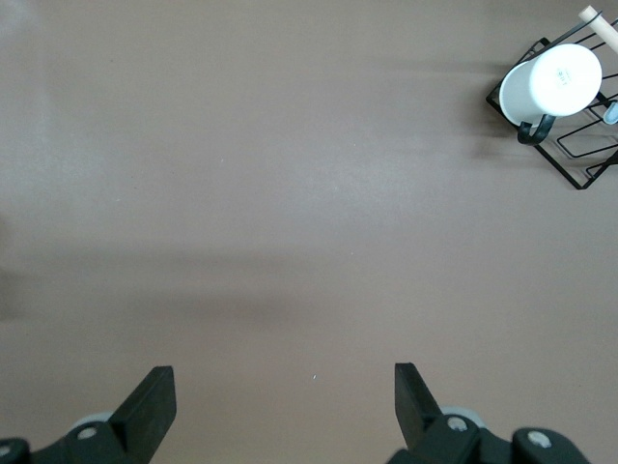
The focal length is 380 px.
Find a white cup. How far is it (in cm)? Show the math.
Position in the image: (556, 84)
Edge pixels: (536, 57), (564, 115)
Size in pixels = √((564 - 536)² + (115 - 57)²) = 64 px
Physical size ≈ 8.2 cm
Distance from the camera = focal length × physical size / size in pixels = 380 × 8.2 / 64 = 48.7 cm
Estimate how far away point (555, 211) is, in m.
0.625
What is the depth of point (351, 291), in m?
0.634
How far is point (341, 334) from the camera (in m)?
0.639
